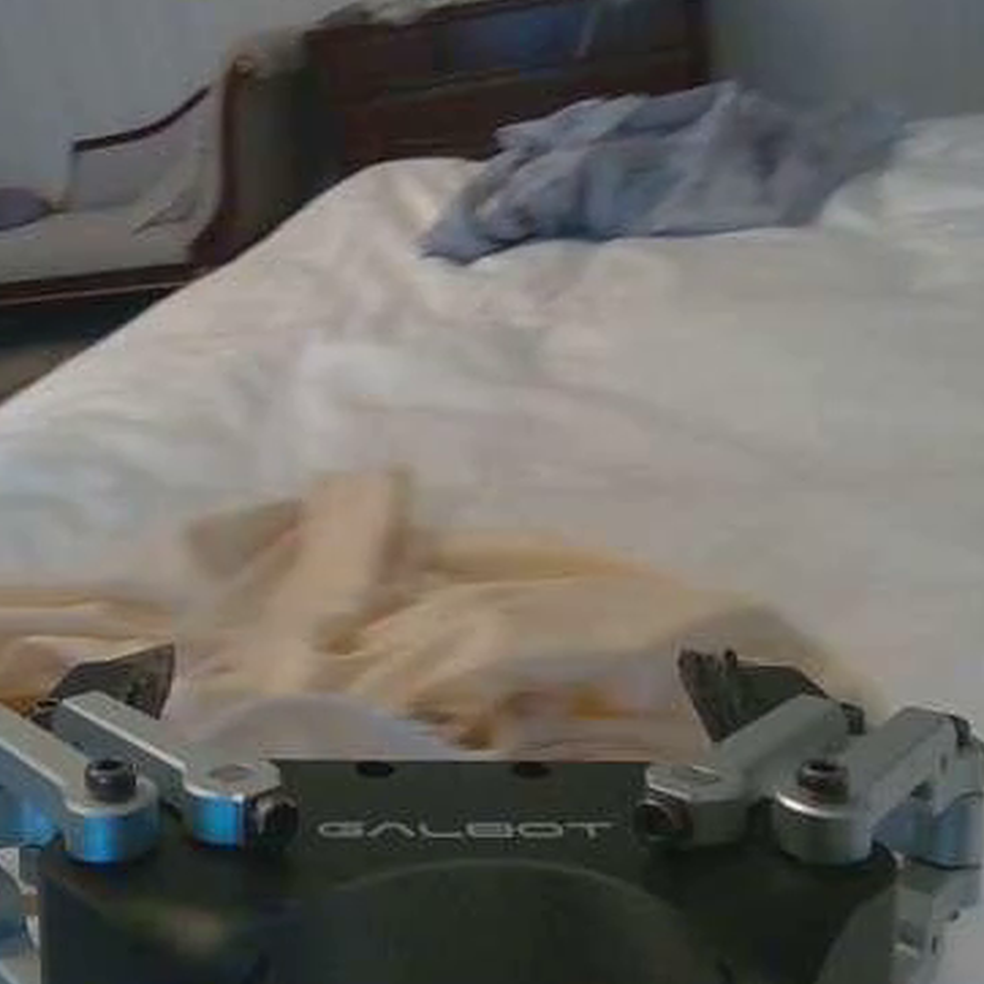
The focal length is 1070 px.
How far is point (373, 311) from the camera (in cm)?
98.2
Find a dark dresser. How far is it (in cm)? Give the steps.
Pixel: (428, 88)
Opposite edges: (323, 96), (708, 42)
Apparent size = √((708 − 323)² + (96 − 42)²) = 389 px
Real size ≈ 113.0 cm
Distance from the camera = focal length × real size / apparent size = 1070 × 113.0 / 389 = 310.8 cm
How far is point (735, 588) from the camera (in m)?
0.474
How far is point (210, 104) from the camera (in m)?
3.140
